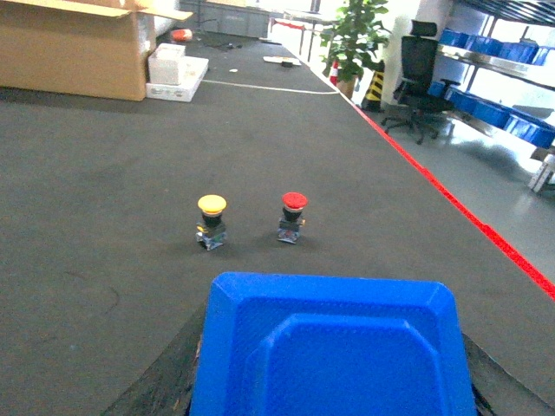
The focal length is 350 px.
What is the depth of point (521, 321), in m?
0.50
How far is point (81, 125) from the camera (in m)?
0.88
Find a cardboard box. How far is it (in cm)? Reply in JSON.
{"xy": [197, 65], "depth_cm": 145.1}
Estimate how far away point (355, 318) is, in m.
0.07
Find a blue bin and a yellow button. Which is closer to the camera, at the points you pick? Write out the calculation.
Blue bin: at (297, 346), depth ~ 6.2 cm
Yellow button: at (212, 204), depth ~ 50.4 cm
Comparison: 6.2 < 50.4
Closer: blue bin
